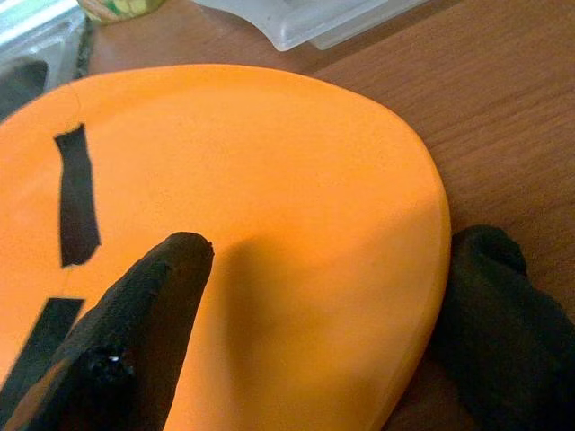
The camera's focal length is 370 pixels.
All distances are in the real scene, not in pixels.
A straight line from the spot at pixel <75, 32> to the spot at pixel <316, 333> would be 0.371 meters long.
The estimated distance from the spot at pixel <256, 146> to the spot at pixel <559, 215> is 0.100 meters.
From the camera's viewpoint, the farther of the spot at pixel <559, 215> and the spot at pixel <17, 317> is the spot at pixel <17, 317>.
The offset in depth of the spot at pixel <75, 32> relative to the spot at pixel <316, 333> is 0.239 meters.
